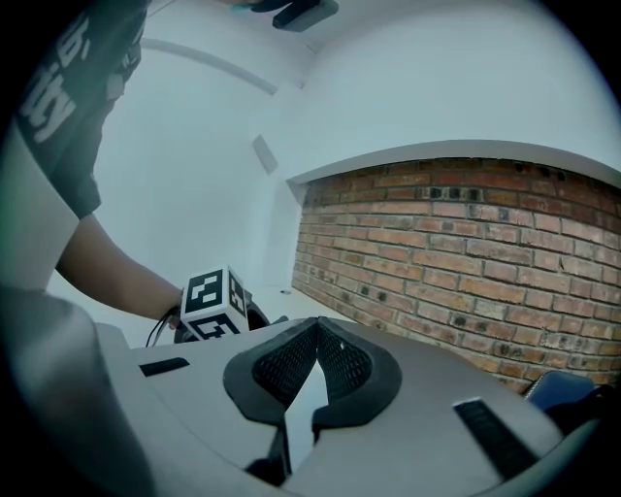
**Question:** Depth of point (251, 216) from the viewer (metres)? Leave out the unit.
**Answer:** 0.802

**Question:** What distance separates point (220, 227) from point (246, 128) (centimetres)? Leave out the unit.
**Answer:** 64.1

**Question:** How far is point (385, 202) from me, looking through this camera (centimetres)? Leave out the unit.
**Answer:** 55.5

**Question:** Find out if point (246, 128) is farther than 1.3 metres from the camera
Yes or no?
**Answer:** No

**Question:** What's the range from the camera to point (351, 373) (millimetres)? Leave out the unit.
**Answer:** 67

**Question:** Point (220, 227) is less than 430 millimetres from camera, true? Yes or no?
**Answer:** No

